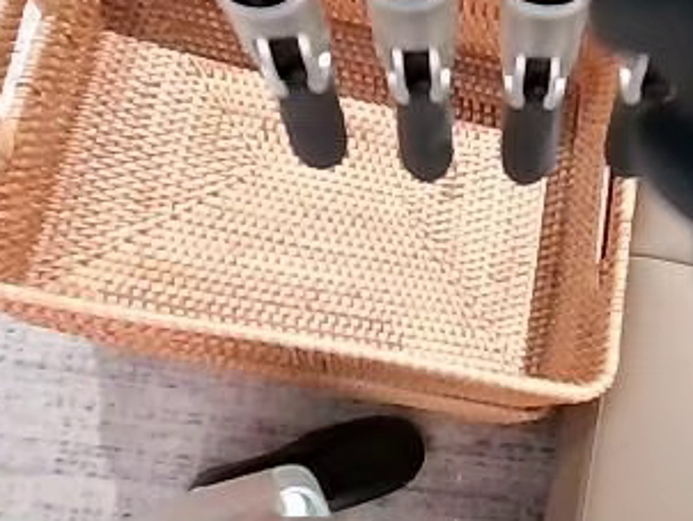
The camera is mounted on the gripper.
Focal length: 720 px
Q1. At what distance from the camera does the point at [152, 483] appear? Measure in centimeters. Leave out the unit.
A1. 65.5

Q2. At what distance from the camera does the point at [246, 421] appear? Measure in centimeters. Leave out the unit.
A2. 67.5

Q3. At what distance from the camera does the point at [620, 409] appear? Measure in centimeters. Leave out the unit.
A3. 45.2

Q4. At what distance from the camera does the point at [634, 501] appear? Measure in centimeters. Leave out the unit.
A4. 42.3

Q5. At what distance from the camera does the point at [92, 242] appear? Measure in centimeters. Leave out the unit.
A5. 60.9

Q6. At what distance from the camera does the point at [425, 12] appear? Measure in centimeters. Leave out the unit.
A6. 15.2

